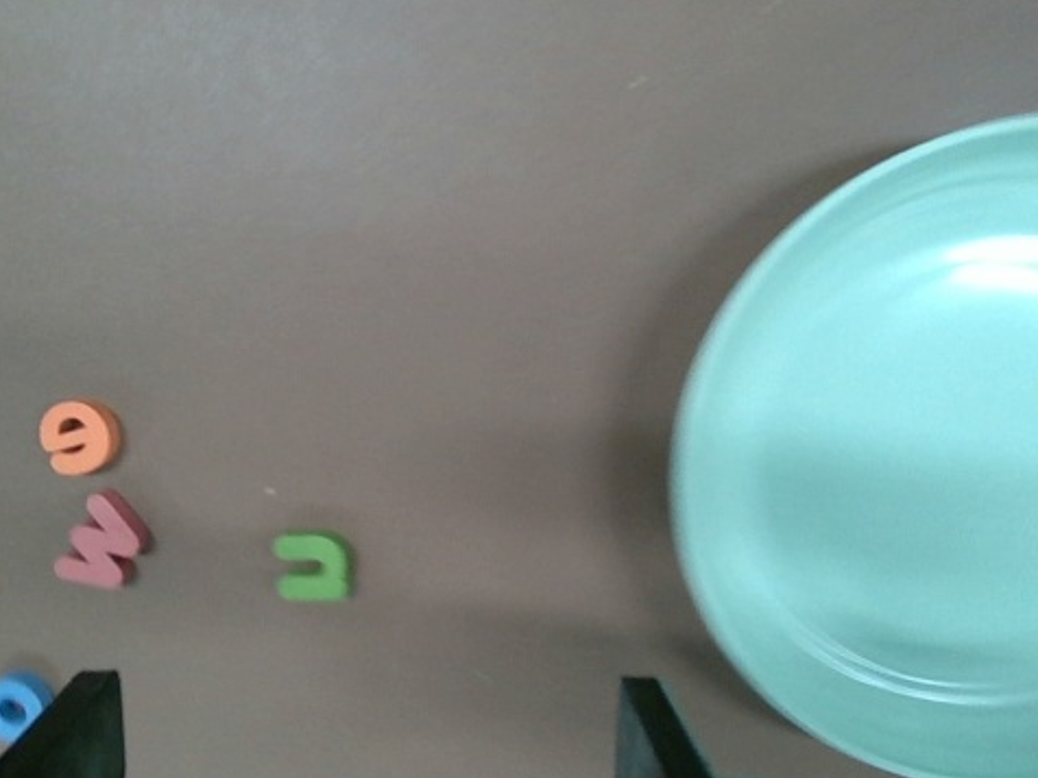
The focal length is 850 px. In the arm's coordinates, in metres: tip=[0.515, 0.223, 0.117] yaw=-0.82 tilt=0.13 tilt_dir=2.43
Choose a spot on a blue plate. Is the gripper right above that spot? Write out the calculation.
Blue plate: pixel (899, 480)
Where the gripper would land: (443, 519)
Error right in the picture ≈ 0.143 m
Error up in the picture ≈ 0.017 m
Picture right, in the arm's axes = (cos(yaw), sin(yaw)) = (cos(-0.82), sin(-0.82)) = (0.682, -0.731)
Picture up, in the arm's axes = (-sin(yaw), cos(yaw)) = (0.731, 0.682)
Move = error right × picture right + error up × picture up = 0.143 × (0.682, -0.731) + 0.017 × (0.731, 0.682) = (0.110, -0.093) m
Goal = tip + move = (0.515, 0.223) + (0.110, -0.093) = (0.625, 0.130) m
Length of the move = √(0.110² + (-0.093)²) = 0.144 m
Lined up (within 0.02 m)? 0.144 ≥ 0.02, so no
